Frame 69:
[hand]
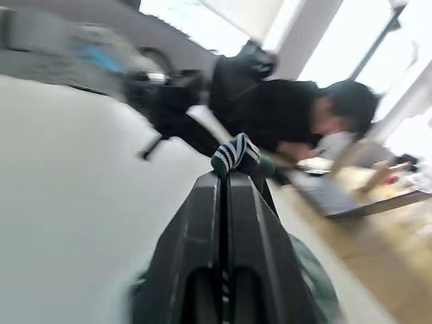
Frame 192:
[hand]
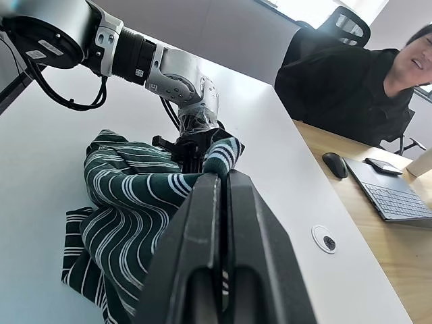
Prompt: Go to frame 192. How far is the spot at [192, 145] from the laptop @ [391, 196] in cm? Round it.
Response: About 77 centimeters, straight-line.

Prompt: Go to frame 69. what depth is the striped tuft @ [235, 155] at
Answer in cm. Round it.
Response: The camera is 10 centimeters from the striped tuft @ [235, 155].

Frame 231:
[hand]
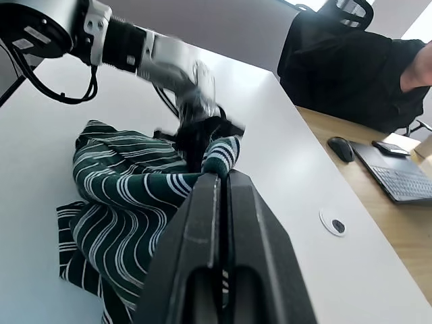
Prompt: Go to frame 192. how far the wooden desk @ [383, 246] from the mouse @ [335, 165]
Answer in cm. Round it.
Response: About 28 centimeters, straight-line.

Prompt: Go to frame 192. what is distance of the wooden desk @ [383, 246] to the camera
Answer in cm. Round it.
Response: It's roughly 51 centimeters from the lens.

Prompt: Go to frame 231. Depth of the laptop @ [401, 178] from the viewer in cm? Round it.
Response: Around 68 centimeters.

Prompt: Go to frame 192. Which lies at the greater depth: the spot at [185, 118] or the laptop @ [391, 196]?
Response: That's the laptop @ [391, 196].

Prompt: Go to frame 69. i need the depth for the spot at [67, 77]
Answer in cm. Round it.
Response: It's roughly 21 centimeters from the lens.

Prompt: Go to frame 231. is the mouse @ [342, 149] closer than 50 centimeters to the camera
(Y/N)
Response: N

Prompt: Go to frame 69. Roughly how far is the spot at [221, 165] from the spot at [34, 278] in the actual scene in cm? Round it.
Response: My estimate is 26 centimeters.

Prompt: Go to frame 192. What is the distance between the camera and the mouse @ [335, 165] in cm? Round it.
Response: Close to 69 centimeters.

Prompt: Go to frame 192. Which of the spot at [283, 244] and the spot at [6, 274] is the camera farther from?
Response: That's the spot at [6, 274].

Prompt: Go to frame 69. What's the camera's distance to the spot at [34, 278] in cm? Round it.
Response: 21 centimeters.

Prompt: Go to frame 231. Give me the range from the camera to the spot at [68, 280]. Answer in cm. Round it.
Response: I'd say 22 centimeters.

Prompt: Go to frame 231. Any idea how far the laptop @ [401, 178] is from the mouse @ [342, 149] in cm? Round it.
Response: It's about 23 centimeters.

